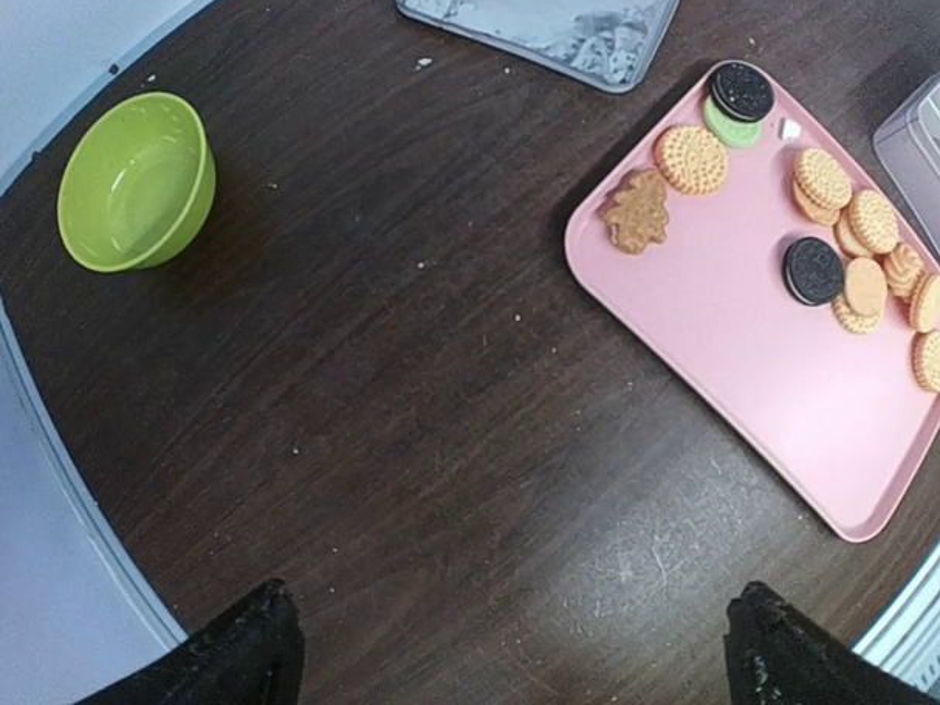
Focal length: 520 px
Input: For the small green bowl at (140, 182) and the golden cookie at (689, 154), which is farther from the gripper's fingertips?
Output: the small green bowl
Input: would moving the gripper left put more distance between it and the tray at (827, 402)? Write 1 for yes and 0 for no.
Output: 1
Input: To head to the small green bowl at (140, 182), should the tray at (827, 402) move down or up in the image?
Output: up
